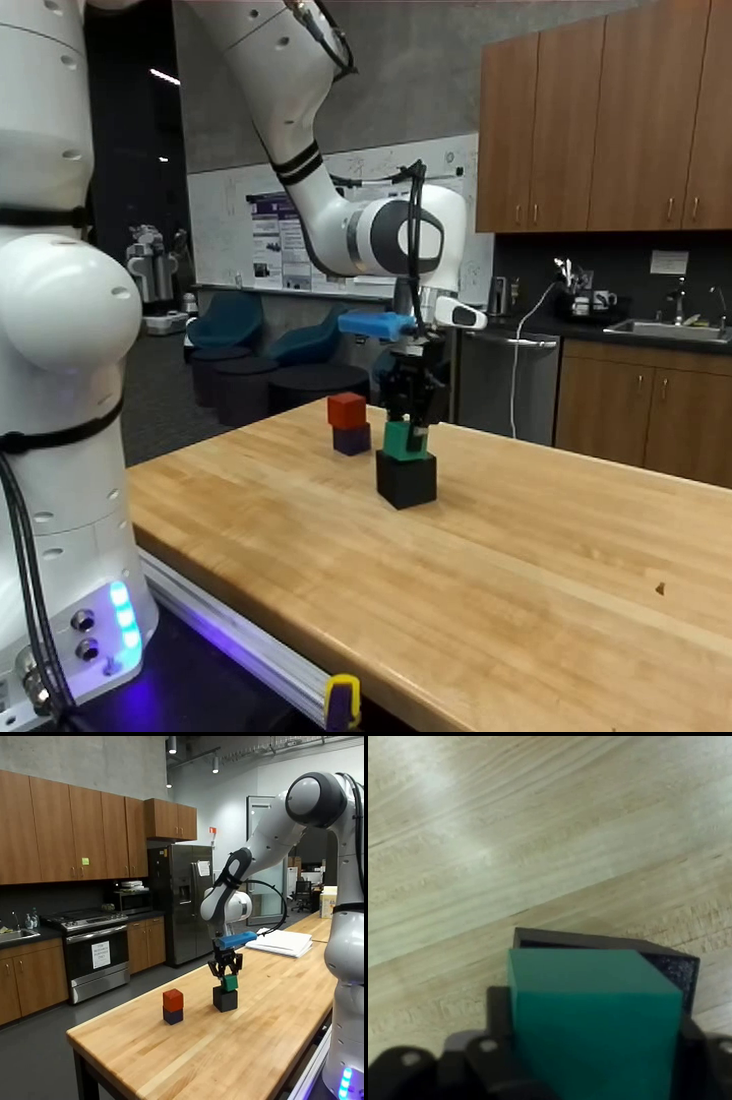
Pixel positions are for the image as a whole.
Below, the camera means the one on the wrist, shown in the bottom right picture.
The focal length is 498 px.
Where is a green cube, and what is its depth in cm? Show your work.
Position in the image: (598, 1061)
Edge pixels: (516, 1040), (676, 1043)
Size in the image = sqrt((676 - 516)^2 + (1043 - 1040)^2) = 160 px
True size ≈ 4.4 cm
Depth = focal length * true size / size in the image = 498 * 4.4 / 160 = 13.7 cm
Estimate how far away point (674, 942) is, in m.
0.248
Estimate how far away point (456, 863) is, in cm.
24.7
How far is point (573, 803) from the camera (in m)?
0.240
